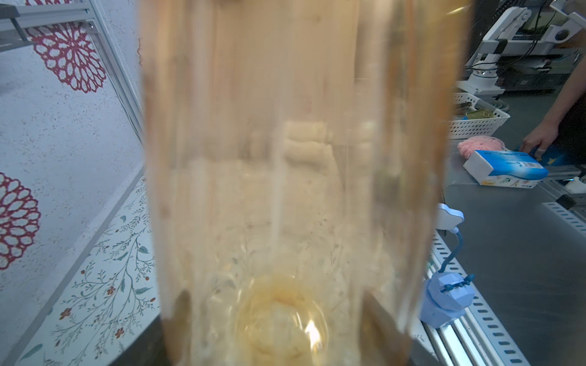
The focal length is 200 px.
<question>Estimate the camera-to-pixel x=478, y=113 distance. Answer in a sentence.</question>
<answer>The z-distance from the camera to pixel x=478, y=113 is 73.9 cm.</answer>
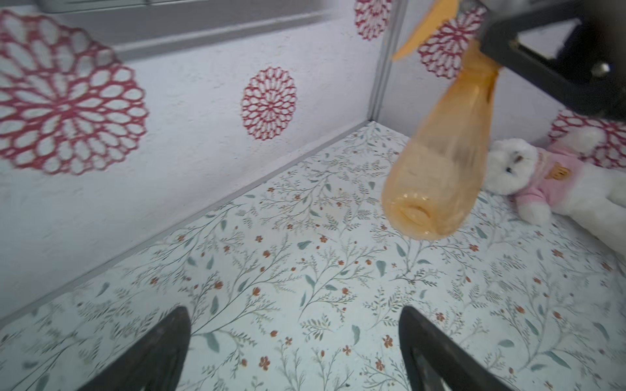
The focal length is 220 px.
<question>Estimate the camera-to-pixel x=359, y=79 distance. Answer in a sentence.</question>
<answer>The z-distance from the camera to pixel x=359, y=79 is 68.5 cm.</answer>
